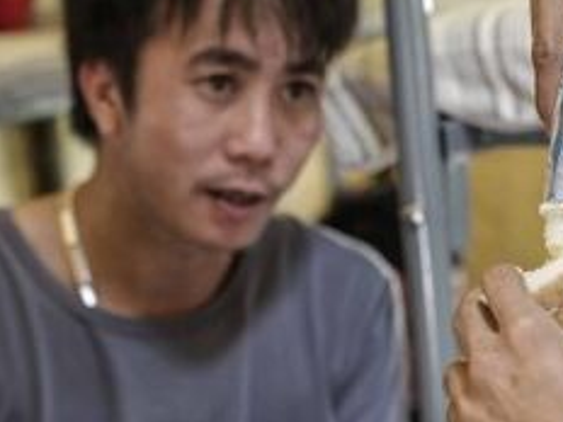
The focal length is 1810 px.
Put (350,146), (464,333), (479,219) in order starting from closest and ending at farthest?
1. (464,333)
2. (350,146)
3. (479,219)

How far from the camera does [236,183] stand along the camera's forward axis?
1536mm

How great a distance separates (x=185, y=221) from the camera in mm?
1538

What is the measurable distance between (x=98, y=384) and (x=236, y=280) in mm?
174

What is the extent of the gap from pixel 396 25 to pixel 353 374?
0.37 metres

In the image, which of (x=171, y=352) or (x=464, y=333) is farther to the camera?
(x=171, y=352)

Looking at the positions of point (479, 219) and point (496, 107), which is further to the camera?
point (479, 219)

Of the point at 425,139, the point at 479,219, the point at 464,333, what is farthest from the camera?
the point at 479,219

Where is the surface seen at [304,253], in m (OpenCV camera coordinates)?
(0.02, 0.04, 1.68)

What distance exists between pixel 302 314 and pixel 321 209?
1378 mm

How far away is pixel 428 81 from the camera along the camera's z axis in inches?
57.7

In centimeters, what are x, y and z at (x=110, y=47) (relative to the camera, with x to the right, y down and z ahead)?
(-15, -15, 161)

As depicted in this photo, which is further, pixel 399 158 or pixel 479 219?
pixel 479 219

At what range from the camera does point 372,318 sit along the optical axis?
1678 millimetres

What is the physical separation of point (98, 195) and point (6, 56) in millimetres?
430

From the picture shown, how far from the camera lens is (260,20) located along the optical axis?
5.06 ft

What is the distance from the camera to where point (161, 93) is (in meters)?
1.56

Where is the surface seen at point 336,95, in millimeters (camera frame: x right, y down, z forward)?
(53, -113, 1790)

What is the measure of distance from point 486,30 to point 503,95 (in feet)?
0.22

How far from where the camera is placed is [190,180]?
154cm

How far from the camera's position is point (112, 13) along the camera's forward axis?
1.60 m

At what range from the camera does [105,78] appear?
5.31ft

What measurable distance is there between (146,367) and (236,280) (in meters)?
0.13
